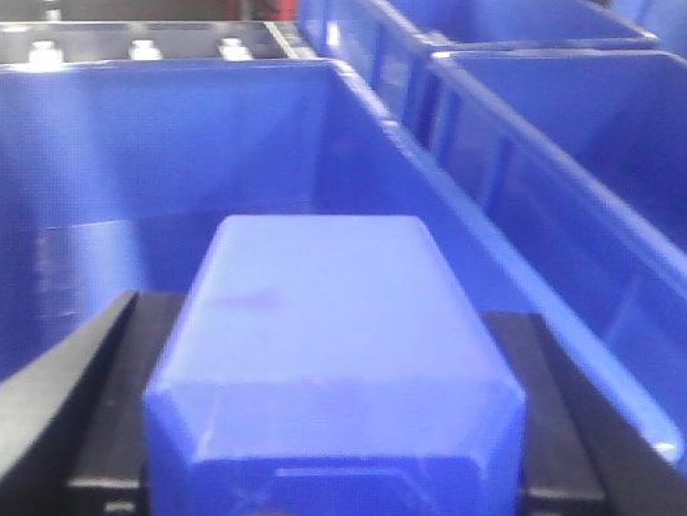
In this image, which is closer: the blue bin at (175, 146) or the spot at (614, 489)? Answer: the spot at (614, 489)
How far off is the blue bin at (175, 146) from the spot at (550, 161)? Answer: about 0.349 metres
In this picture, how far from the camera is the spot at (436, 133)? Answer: about 0.709 metres
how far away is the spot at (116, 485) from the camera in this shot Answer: about 0.080 metres
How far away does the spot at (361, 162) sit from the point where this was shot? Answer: about 0.597 metres
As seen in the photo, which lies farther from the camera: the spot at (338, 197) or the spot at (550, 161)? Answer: the spot at (338, 197)
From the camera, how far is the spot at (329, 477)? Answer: about 0.069 metres
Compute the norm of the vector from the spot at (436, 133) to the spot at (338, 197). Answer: about 0.142 metres
